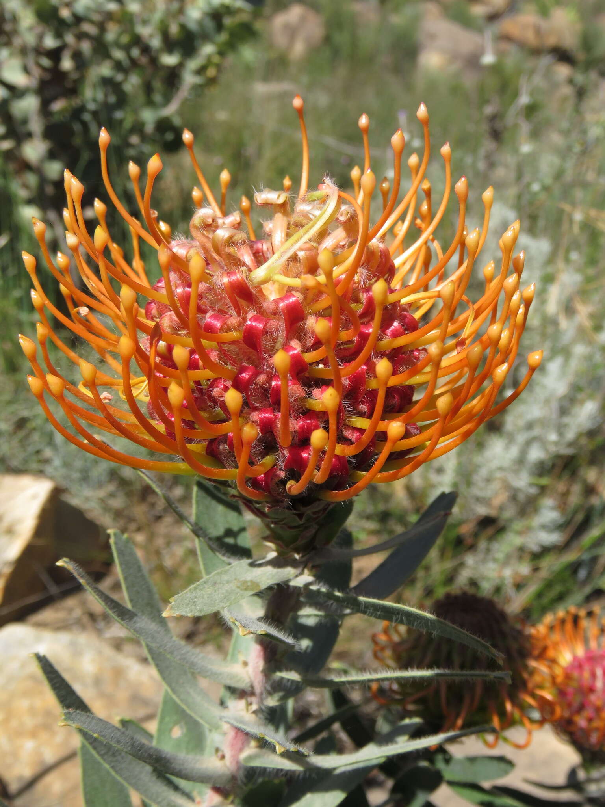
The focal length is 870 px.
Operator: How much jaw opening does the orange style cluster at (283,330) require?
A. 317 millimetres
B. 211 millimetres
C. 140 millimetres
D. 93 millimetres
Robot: D
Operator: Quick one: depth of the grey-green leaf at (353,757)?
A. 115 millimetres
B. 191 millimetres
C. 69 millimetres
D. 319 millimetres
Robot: B
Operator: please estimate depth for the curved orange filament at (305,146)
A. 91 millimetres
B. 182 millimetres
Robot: B
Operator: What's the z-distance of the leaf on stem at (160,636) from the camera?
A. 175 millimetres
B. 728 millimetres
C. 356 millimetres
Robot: A
